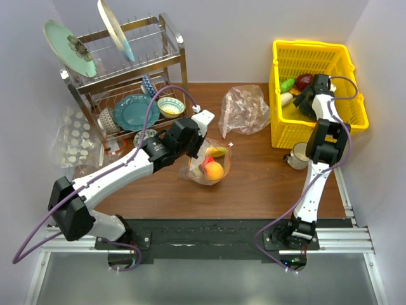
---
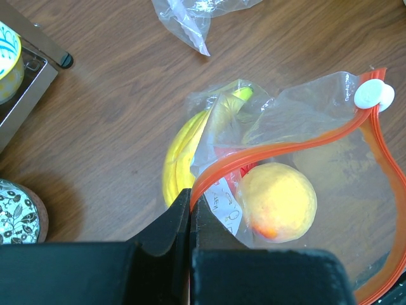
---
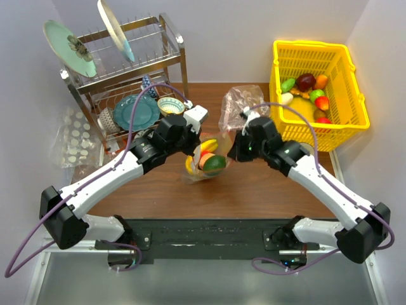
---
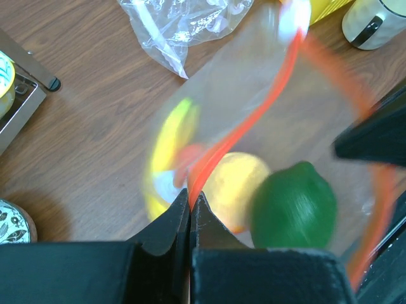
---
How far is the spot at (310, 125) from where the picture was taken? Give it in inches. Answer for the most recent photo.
about 15.4 inches
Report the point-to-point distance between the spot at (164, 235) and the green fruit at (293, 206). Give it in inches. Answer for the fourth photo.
about 5.3 inches
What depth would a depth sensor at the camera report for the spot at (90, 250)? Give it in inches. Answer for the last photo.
about 1.3 inches
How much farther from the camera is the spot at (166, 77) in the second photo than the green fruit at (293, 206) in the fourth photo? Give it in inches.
6.0 inches
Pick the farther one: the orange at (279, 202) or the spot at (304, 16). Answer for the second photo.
the spot at (304, 16)
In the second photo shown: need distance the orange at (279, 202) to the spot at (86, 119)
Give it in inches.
about 10.9 inches
